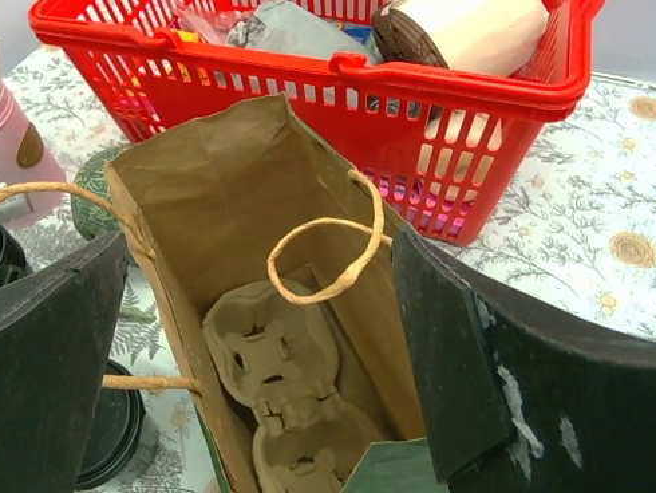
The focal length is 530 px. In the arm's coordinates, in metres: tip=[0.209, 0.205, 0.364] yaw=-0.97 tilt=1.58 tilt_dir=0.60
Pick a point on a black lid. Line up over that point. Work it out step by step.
Black lid: at (118, 419)
Going straight down, the gripper lands at: (328, 475)
Gap right in the image ≈ -0.141 m
Gap up in the image ≈ 0.025 m
Image right, in the arm's axes = (cos(yaw), sin(yaw)) = (cos(-0.97), sin(-0.97)) = (0.565, -0.825)
Image up, in the arm's axes = (-sin(yaw), cos(yaw)) = (0.825, 0.565)
Move = gap right * image right + gap up * image up = -0.141 * (0.565, -0.825) + 0.025 * (0.825, 0.565) = (-0.059, 0.130) m
New position = tip + move = (0.209, 0.205) + (-0.059, 0.130) = (0.150, 0.335) m
Length of the move = sqrt((-0.059)^2 + 0.130^2) = 0.143 m
Lined up already (within 0.02 m)? 0.143 >= 0.02, so no
